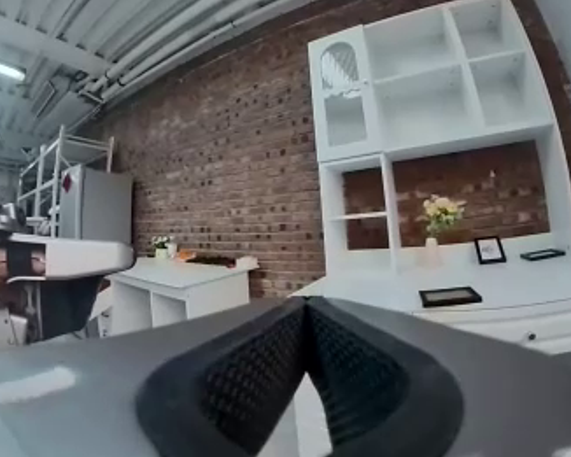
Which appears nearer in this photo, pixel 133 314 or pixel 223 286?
pixel 223 286

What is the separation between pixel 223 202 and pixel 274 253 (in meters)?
0.526

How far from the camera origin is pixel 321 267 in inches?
58.34

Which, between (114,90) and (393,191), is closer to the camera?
(393,191)

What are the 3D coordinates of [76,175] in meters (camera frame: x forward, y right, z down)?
(1.938, -1.795, -0.362)

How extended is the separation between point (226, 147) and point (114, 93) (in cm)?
181.7

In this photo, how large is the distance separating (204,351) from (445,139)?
106.4 centimetres

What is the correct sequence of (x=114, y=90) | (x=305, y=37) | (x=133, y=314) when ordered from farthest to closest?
(x=114, y=90) → (x=133, y=314) → (x=305, y=37)

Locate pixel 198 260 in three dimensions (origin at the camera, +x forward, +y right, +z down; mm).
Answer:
(1897, -616, 235)

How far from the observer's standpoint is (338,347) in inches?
3.88

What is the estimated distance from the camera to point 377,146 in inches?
38.67

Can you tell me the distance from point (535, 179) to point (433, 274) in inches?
27.11

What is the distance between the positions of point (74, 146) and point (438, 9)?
3375mm

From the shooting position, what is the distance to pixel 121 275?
149.7cm

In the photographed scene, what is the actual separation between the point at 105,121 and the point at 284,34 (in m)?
2.703

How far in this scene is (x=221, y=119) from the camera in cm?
182.8

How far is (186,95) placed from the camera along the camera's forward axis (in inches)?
80.41

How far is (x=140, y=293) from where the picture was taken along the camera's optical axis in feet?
5.476

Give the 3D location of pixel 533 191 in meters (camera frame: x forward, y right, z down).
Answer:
(0.915, 1.123, -0.109)

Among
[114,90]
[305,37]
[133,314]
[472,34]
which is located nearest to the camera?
[472,34]

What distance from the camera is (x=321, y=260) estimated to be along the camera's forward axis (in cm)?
148.0

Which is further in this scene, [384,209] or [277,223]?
[277,223]

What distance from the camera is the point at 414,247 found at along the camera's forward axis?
1160mm
